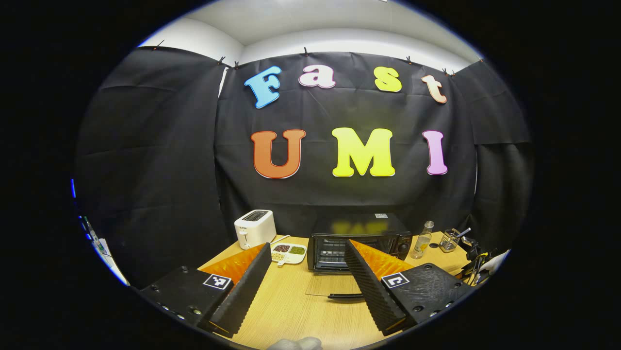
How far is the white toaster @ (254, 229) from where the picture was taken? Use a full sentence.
The distance between the lens and the white toaster @ (254, 229) is 20.9 inches.
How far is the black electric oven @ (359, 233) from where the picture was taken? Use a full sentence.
The distance between the lens and the black electric oven @ (359, 233) is 16.0 inches.
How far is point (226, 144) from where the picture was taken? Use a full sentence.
The distance between the lens and point (226, 144) is 29.5 inches.
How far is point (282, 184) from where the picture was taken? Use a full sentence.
The distance between the lens and point (282, 184) is 30.5 inches.
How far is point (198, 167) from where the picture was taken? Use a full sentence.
The distance between the lens and point (198, 167) is 25.5 inches.
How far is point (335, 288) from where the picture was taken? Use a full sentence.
The distance between the lens and point (335, 288) is 13.8 inches.
